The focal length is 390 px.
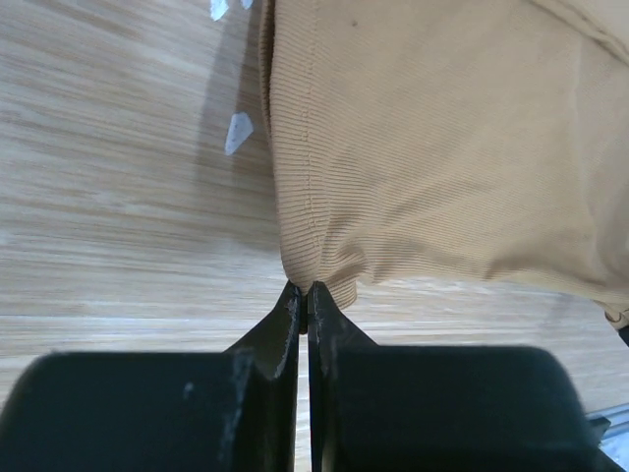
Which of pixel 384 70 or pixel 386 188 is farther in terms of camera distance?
pixel 386 188

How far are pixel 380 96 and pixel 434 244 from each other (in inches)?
3.63

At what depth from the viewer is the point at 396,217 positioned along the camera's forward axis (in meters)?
0.198

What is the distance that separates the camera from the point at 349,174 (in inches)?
6.86

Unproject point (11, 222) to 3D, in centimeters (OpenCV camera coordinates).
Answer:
(-9.9, -0.5, 12.4)

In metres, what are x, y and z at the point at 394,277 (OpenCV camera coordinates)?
(0.043, 0.022, 0.212)

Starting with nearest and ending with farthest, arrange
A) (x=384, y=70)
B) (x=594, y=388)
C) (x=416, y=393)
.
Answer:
(x=416, y=393)
(x=384, y=70)
(x=594, y=388)

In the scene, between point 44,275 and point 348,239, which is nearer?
point 44,275

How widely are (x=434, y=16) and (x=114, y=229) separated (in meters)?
0.154

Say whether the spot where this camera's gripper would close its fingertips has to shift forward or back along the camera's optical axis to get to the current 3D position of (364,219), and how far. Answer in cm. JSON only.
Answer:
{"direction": "forward", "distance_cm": 3.8}

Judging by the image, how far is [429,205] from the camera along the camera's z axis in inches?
8.06

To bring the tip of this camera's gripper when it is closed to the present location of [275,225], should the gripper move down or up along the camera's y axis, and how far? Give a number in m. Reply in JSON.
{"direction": "up", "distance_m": 0.024}

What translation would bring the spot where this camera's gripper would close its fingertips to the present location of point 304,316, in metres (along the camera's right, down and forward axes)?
(0.000, 0.004, -0.038)

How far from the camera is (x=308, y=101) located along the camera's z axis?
148 millimetres

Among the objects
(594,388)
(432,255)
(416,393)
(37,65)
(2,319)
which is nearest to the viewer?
(416,393)

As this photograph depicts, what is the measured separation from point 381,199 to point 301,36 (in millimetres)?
83

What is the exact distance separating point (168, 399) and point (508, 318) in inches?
12.40

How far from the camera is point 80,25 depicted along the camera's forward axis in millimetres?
111

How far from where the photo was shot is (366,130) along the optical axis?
0.560 ft

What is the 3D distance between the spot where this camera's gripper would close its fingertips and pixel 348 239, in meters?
0.045

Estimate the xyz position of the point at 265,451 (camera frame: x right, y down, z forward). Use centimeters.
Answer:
(-0.7, 2.8, 5.1)

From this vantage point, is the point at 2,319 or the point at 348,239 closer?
the point at 2,319

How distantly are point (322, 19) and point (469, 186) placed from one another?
121 millimetres

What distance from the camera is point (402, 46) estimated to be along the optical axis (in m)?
0.160

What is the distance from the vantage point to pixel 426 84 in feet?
0.571

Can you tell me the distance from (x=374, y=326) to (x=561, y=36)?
18.3cm

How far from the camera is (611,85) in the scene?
234 mm
